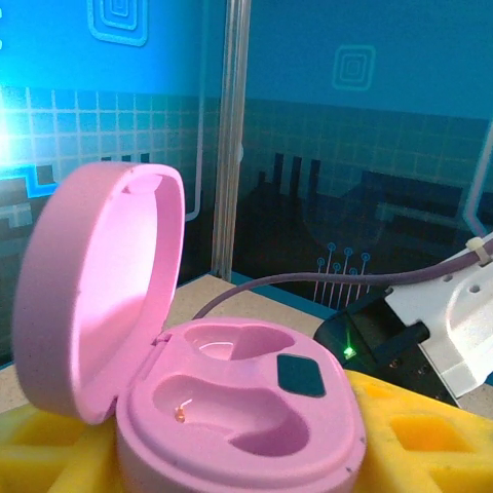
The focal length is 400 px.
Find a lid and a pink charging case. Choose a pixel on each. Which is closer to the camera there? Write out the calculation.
Lid: at (62, 333), depth ≈ 4.8 cm
Pink charging case: at (226, 405), depth ≈ 6.8 cm
Compare the depths: 4.8 < 6.8
Closer: lid
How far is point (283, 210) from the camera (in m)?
0.88
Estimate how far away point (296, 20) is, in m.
0.75
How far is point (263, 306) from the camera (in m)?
0.84
